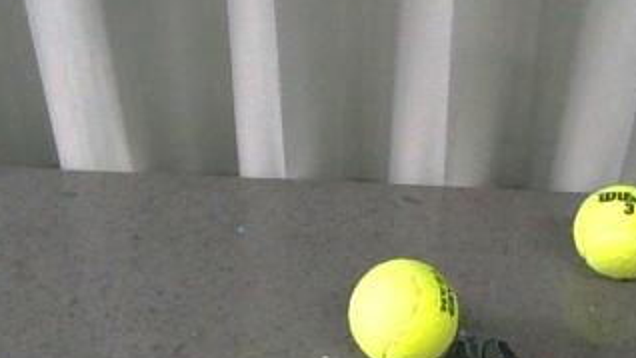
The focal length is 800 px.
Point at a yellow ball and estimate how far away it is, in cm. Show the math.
Pixel: (405, 311)
Opposite edges: (349, 314), (457, 314)
Apparent size = 457 - 349 = 108 px
Physical size ≈ 6.5 cm
Depth = focal length * physical size / apparent size = 800 * 6.5 / 108 = 48.1 cm
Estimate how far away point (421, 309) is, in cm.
46.6
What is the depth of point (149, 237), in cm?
61.0
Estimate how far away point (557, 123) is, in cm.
69.2
